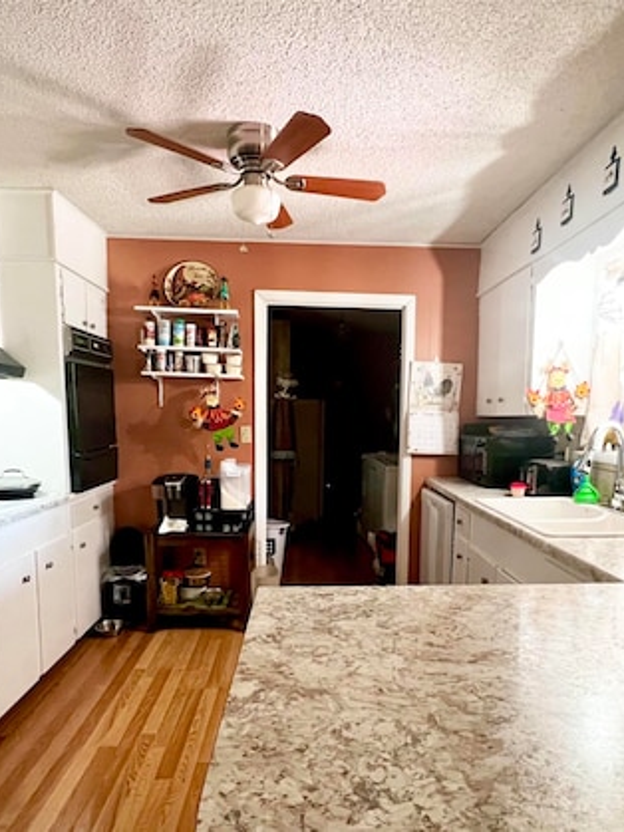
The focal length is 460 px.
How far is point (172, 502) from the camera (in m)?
2.773
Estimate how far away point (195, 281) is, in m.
2.941
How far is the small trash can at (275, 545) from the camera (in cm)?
330.9
